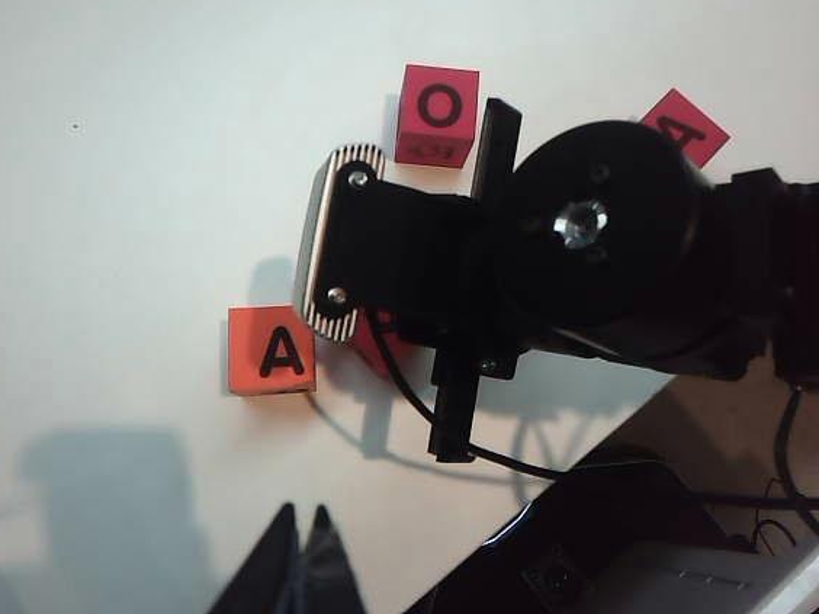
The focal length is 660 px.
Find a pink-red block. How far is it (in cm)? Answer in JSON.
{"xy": [675, 116], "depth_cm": 44.3}
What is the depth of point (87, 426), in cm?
43.6
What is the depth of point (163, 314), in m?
0.455
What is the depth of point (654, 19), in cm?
51.8
